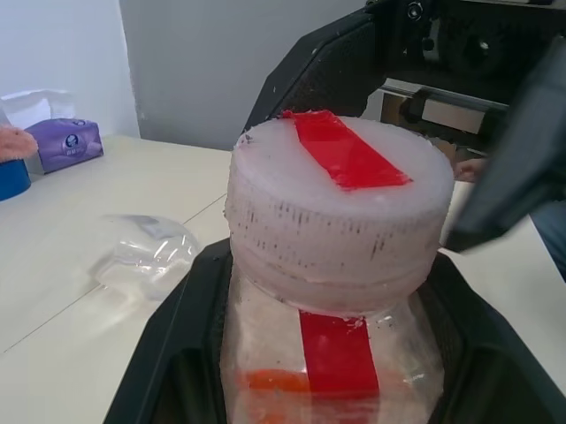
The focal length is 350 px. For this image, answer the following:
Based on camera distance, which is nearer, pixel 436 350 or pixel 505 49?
pixel 436 350

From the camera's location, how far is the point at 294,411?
6.3 centimetres

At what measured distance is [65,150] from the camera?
1.842 feet

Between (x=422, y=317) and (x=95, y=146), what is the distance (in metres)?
0.669

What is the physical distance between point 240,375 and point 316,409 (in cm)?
1.5

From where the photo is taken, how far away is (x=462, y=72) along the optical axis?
0.102 meters

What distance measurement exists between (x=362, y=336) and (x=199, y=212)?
385mm

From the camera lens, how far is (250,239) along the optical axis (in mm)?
62

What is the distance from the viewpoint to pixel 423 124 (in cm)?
11.2

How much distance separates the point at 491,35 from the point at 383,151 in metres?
0.059

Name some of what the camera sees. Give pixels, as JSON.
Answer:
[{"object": "wine glass", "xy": [145, 257]}]

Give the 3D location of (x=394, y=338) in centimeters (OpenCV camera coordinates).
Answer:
(2.1, 2.3, 6.5)

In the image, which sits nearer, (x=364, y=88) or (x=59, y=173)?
(x=364, y=88)

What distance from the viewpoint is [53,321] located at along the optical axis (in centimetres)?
26.6

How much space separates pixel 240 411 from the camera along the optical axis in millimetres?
64

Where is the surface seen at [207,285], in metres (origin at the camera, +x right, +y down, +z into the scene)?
(-0.015, 0.014, 0.070)

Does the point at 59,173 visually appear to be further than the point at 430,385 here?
Yes

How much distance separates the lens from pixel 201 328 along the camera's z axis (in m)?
0.061
